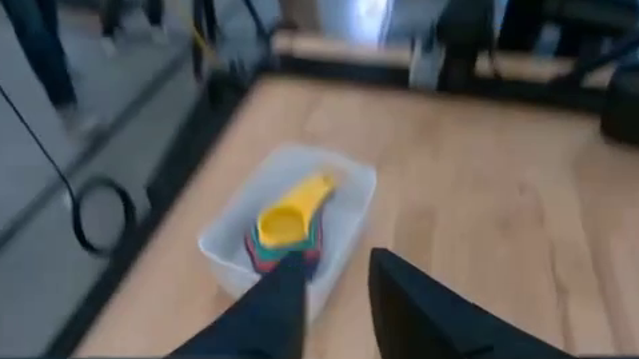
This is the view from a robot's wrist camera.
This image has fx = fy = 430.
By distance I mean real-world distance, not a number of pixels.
| pixel (392,278) to pixel (395,56) straight line | 32.9 inches |
| pixel (263,236) / pixel (203,160) distance | 9.9 inches |
| Euclidean pixel (155,223)–pixel (2,331) | 48.3 inches |
